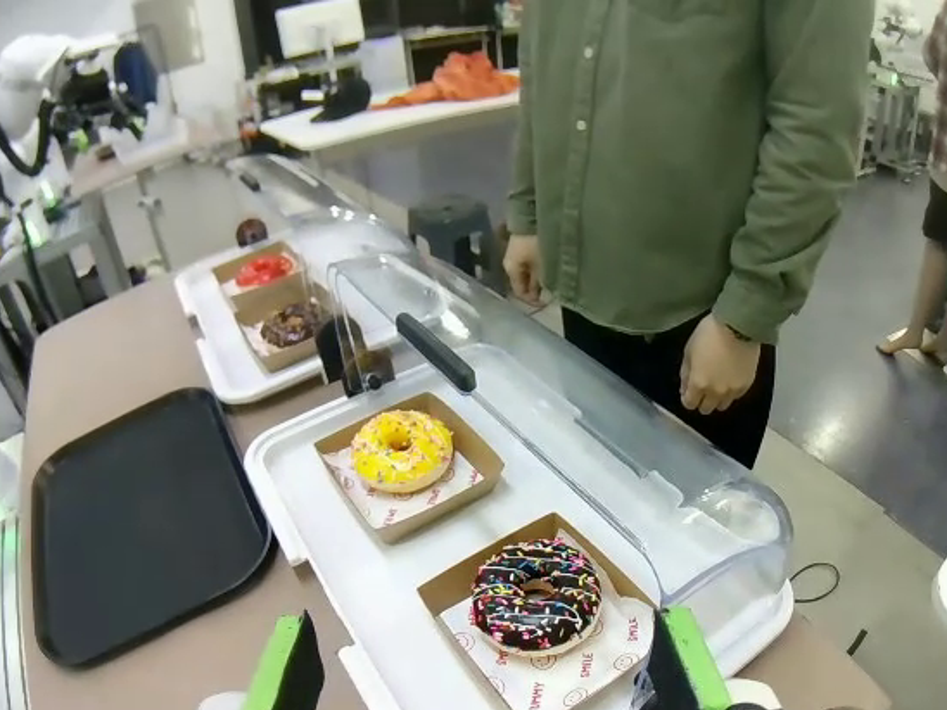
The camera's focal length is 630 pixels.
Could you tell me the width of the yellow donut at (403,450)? 3.6 inches
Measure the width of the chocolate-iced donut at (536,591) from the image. 3.6 inches
